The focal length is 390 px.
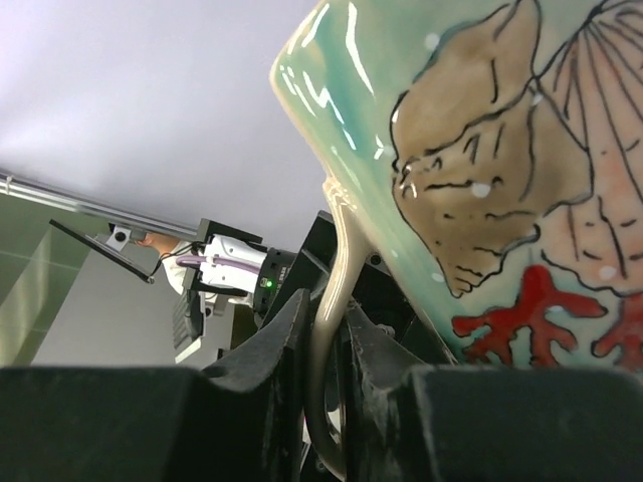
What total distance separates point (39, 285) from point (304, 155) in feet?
10.10

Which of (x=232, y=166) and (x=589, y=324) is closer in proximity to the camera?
(x=589, y=324)

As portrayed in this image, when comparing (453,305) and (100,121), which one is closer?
(453,305)

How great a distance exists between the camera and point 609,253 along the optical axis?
8.7cm

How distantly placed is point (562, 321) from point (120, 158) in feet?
2.81

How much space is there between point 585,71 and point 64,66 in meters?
0.80

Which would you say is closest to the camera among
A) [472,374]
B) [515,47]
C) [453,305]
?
[472,374]

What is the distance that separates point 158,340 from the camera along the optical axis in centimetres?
213.7

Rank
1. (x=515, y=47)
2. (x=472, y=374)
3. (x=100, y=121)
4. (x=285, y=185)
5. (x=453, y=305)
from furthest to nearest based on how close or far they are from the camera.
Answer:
(x=285, y=185), (x=100, y=121), (x=453, y=305), (x=515, y=47), (x=472, y=374)

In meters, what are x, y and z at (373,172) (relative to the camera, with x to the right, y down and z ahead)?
(0.012, -0.018, 0.098)

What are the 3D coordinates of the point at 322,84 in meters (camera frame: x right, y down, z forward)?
(-0.001, -0.039, 0.094)

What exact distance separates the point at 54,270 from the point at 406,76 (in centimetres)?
348.6

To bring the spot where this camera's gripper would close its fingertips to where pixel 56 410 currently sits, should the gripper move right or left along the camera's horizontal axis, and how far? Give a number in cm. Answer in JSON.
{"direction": "left", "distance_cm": 2.0}

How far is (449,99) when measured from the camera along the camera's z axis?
3.41 inches

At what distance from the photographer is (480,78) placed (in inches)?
3.32

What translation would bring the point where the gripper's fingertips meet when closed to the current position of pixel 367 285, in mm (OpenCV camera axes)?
(27, 5, 92)

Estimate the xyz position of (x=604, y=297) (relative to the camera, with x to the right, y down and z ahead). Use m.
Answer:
(0.064, 0.012, 0.089)

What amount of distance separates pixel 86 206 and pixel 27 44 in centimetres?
31.9

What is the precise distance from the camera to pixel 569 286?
0.296 ft

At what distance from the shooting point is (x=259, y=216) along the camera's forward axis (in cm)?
92.8

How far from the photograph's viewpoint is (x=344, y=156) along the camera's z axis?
9.9cm

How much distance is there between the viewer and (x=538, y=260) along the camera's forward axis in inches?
3.56

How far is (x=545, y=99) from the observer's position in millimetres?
83

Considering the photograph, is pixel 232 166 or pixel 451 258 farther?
pixel 232 166

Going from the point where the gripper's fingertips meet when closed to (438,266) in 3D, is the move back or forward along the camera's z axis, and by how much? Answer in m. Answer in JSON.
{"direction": "back", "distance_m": 0.049}

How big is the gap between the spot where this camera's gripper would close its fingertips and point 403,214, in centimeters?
6.2
